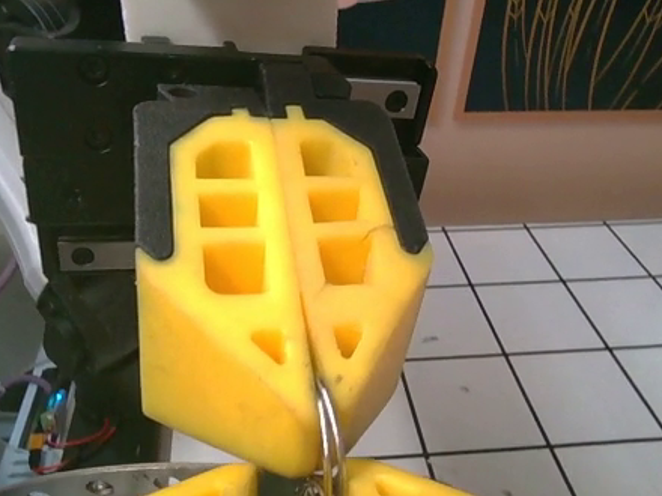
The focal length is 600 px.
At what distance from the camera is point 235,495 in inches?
2.98

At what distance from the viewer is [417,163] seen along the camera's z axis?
0.532 ft

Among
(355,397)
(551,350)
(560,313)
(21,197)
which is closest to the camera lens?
(355,397)

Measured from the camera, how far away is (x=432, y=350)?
0.554 metres

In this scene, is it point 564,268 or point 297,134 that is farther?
point 564,268

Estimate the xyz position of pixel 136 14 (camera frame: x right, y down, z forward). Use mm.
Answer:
(-44, -53, 133)

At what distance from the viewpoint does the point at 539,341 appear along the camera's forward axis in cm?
57.2

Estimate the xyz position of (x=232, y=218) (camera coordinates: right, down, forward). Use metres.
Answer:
(-0.017, -0.005, 0.104)

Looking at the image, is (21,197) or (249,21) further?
(21,197)

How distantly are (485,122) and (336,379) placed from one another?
692 millimetres

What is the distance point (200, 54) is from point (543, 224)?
2.202ft

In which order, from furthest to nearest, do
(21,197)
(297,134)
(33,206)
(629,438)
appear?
(629,438) → (21,197) → (33,206) → (297,134)

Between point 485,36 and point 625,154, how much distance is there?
0.838 ft

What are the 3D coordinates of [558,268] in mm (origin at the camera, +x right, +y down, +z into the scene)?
(248, 23, 668)

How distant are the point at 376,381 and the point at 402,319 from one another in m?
0.011

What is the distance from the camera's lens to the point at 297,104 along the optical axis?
0.400 ft

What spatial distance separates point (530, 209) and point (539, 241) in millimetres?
103

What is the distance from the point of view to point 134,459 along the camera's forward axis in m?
0.434

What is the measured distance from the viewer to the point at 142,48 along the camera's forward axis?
0.126 meters

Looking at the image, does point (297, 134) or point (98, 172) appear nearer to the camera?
point (297, 134)

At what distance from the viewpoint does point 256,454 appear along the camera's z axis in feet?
0.293

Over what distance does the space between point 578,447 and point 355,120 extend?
443mm

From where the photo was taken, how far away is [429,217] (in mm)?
786
